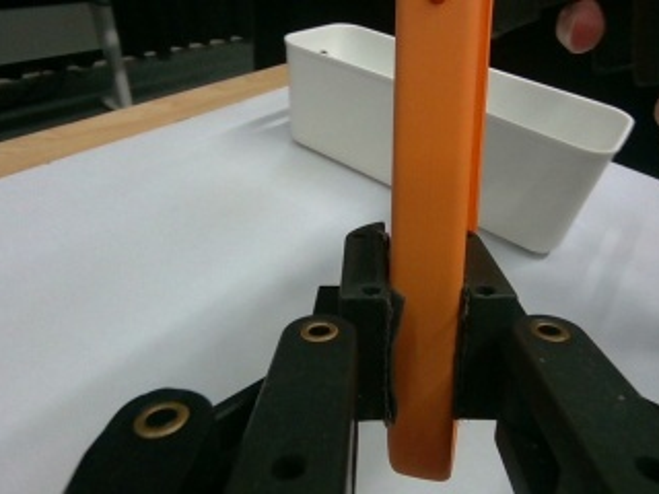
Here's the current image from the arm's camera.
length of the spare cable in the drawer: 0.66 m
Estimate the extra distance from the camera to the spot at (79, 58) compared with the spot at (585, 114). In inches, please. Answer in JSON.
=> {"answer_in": 63.7}
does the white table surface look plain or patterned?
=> it looks plain, with no pattern on it.
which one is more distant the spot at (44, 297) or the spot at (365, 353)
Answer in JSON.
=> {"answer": "spot at (44, 297)"}
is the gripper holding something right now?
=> yes, it has an object clamped between its jaws.
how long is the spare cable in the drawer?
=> the spare cable in the drawer is 0.66 m long.
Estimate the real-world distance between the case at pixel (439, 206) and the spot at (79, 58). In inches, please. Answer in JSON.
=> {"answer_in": 90.6}
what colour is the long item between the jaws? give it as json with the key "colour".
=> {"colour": "orange"}
